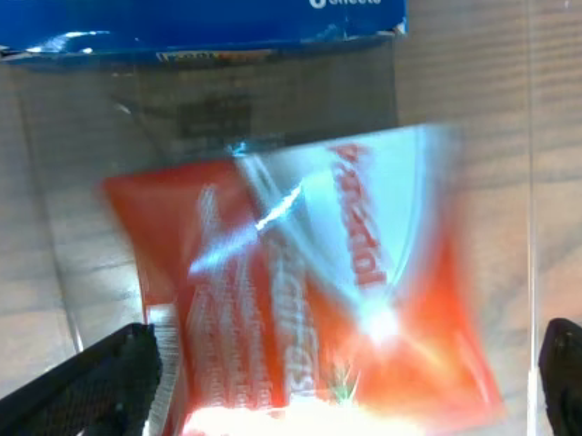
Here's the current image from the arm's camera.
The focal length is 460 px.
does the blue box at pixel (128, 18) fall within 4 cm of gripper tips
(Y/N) N
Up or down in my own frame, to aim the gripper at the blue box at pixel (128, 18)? up
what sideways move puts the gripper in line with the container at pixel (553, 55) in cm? right 8.0 cm
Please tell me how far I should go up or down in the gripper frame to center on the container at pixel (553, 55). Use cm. up 4.1 cm
